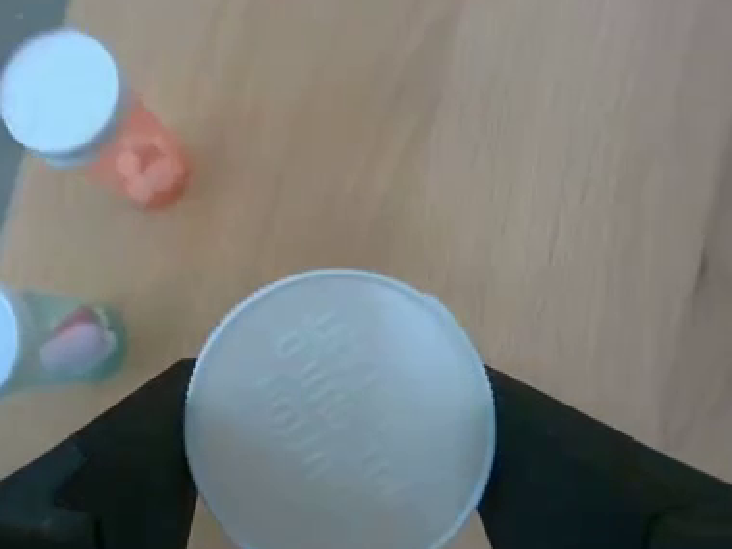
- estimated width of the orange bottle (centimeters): 2.2
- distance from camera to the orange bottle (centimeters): 12.2
